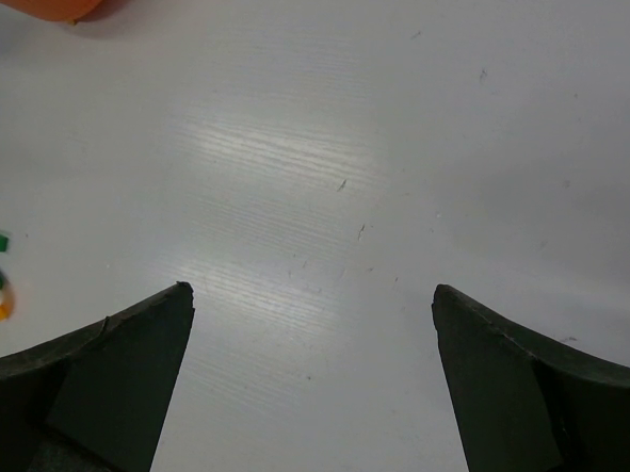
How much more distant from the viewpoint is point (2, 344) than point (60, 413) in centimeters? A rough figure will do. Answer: Point (2, 344) is farther by 37 cm.
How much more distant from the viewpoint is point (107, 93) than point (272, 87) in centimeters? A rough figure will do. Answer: Point (107, 93) is farther by 5 cm.
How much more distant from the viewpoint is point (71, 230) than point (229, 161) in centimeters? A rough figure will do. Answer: Point (71, 230) is farther by 6 cm.
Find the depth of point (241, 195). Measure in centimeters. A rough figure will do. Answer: Point (241, 195) sits about 34 cm away.
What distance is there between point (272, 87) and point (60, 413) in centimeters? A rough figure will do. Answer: Around 29 cm, point to point.
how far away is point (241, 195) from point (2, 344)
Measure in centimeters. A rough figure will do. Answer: It comes to 32 cm.
